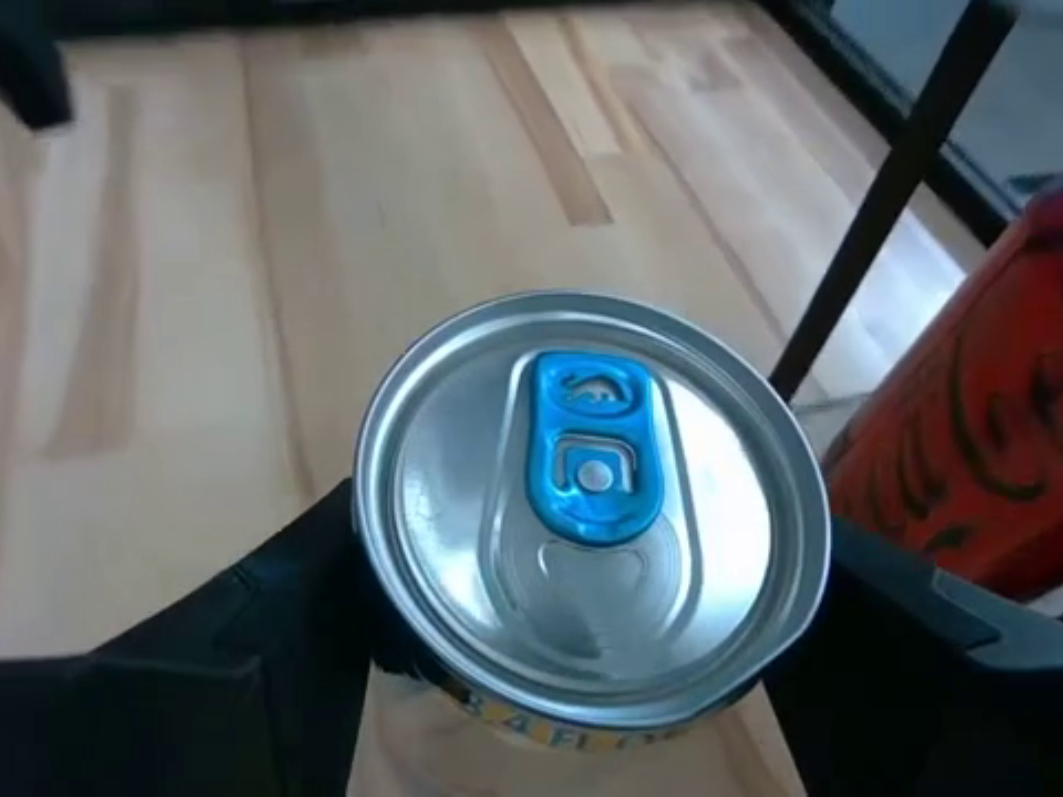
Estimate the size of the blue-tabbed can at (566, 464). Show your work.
True size: about 5.0 cm
Endpoints: (477, 308), (709, 714)
Size in the image = sqrt((709 - 477)^2 + (714 - 308)^2) = 468 px
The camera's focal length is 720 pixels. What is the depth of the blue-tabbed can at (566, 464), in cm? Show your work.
Distance = focal length * true size / size in the image = 720 * 5.0 / 468 = 7.7 cm
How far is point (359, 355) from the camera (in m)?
0.29
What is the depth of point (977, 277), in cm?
15.6
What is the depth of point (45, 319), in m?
0.29
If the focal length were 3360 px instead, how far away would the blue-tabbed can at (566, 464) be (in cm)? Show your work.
Distance = focal length * true size / size in the image = 3360 * 5.0 / 468 = 35.9 cm
